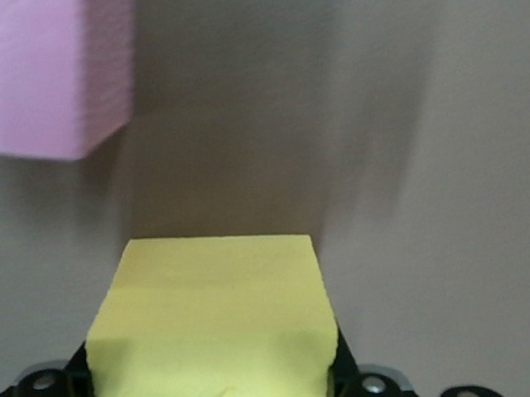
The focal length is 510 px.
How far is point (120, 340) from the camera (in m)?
0.116
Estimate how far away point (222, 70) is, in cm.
16.3
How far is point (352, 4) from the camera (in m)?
0.160
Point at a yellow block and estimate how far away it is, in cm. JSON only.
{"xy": [211, 342], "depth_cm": 11.8}
